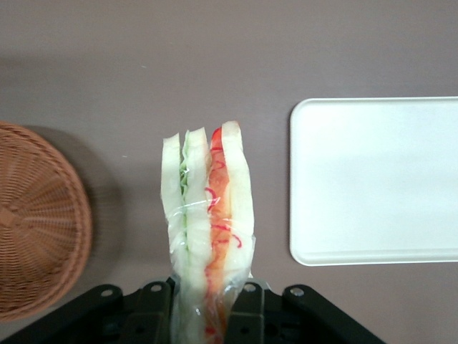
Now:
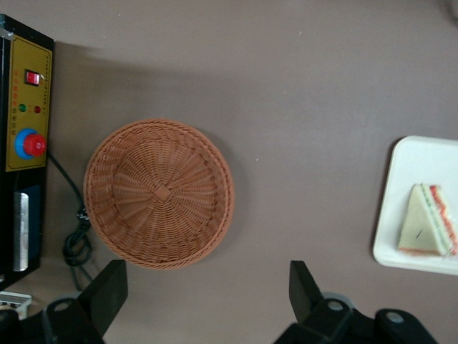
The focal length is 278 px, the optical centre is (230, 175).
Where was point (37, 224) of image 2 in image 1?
out of view
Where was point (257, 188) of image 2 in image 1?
[132, 192]
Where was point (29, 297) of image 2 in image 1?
out of view
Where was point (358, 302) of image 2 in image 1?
hidden
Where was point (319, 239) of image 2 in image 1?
hidden
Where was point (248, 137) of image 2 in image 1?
[109, 130]
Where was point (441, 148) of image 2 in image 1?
[349, 110]
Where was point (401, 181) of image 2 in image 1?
[309, 158]
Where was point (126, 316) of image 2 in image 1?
out of view
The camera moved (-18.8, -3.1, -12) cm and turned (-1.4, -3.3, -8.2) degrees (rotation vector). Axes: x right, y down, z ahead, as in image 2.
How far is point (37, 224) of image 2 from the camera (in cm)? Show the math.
In image 1: out of view, so can't triangulate
Depth ≈ 56.7 cm
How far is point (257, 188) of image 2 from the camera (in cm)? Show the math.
In image 1: (132, 192)
Lens distortion: small
With the camera's turn undone = (132, 192) rotated by (1.4, 3.3, 8.2) degrees = (149, 172)
Shift in x = 149 - 257 = -108 px
Pixels from centre = 149 - 230 = -81 px
Depth = (focal length × move right - pixels from centre × move ahead) / shift = (278 × (-18.8) - (-81) × (-12)) / (-108) = (-5226.4 - 972) / (-108) = -6198.4 / (-108) = 57.4 cm
